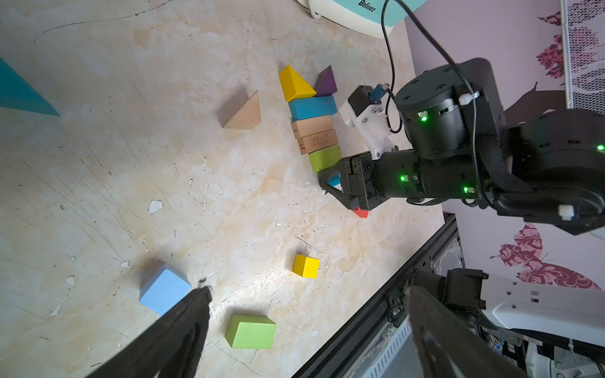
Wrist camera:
Up or down from the gripper's aim in the wrist cam: how far to the purple block located at (324, 88)? Give it in mm. Roughly is fine.
I'd say 59mm up.

What's the horizontal offset of the light blue block located at (167, 288) from the tool tip in this view? Give it in mm. Roughly is fine.
I'd say 125mm to the left.

After a 150mm push forward along its pointing axis, is the end effector still shy of the purple block located at (324, 88)? Write 1 for yes and 0 for no.
1

What's the lateral misalignment of the purple block located at (324, 88) relative to the jaws? Give it in mm. Roughly is fine.
33mm to the right or so.

How much approach distance remains between the fingertips and the light blue block located at (167, 288)? Give it in mm. Roughly is fine.
Roughly 68mm ahead of the tips.

